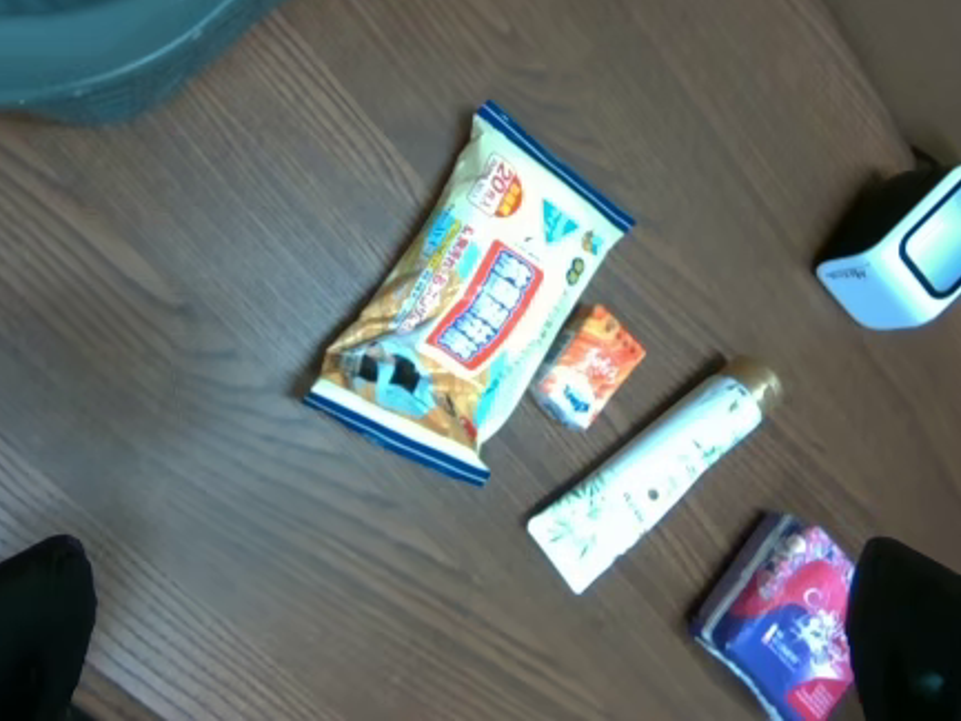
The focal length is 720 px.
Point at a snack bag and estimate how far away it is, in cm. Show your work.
Location: (433, 358)
Edges: (388, 447), (553, 158)
Span in pixels = √((553 − 388)² + (447 − 158)²) = 333 px
Physical span ≈ 21.6 cm
Distance = focal length × physical span ÷ span in pixels = 720 × 21.6 ÷ 333 = 46.7 cm
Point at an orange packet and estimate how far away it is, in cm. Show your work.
Location: (595, 358)
Edges: (548, 413), (619, 325)
Span in pixels = √((619 − 548)² + (413 − 325)²) = 113 px
Physical span ≈ 7.9 cm
Distance = focal length × physical span ÷ span in pixels = 720 × 7.9 ÷ 113 = 50.3 cm
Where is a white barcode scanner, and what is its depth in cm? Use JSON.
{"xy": [926, 231], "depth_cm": 54.9}
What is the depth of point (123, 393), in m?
0.412
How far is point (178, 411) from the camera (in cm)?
42.3
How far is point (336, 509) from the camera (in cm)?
46.1
